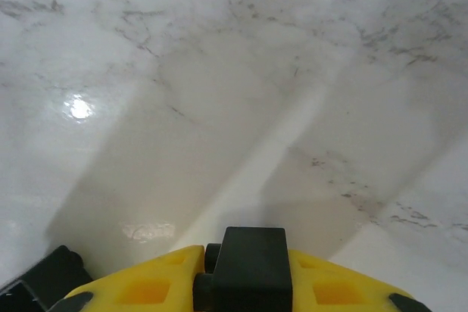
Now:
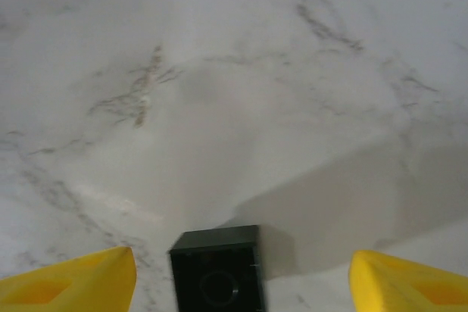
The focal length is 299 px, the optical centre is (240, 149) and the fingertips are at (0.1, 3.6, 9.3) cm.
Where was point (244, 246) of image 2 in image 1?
[13, 285]
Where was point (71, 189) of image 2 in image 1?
out of view
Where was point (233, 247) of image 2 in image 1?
[5, 290]
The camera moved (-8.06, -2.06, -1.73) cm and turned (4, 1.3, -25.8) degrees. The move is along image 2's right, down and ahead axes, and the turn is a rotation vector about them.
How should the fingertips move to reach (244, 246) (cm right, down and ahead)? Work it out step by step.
Same point in image 1: (13, 285)
Lens distortion: small
Without the rotation = (13, 285) rotated by (-4, -1.3, 25.8) degrees = (-46, 193)
Shift in x = -46 - 244 = -290 px
Pixels from centre = -46 - 240 = -286 px
Depth = (focal length * move right - pixels from centre * move ahead) / shift = (299 * (-8.06) - (-286) * (-1.73)) / (-290) = (-2409.94 - 494.78) / (-290) = -2904.72 / (-290) = 10.0 cm
Right of the camera = (x - centre x) * depth / focal length = (244 - 240) * 10.0 / 299 = 0.1 cm
Down from the camera = (y - centre y) * depth / focal length = (246 - 149) * 10.0 / 299 = 3.2 cm
Offset = (right, down, depth) - fingertips = (0.1, 3.2, 10.0) - (0.1, 3.6, 9.3) = (0.0, -0.4, 0.7) cm
Between the fingers? maybe
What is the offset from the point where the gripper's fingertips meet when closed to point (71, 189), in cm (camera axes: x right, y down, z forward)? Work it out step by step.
Same point in image 1: out of view, so can't triangulate
Depth ≈ 12.9 cm
Right of the camera = (x - centre x) * depth / focal length = (71 - 240) * 12.9 / 299 = -7.3 cm
Down from the camera = (y - centre y) * depth / focal length = (189 - 149) * 12.9 / 299 = 1.7 cm
Offset = (right, down, depth) - fingertips = (-7.3, 1.7, 12.9) - (0.1, 3.6, 9.3) = (-7.4, -1.9, 3.6) cm
Between the fingers? no
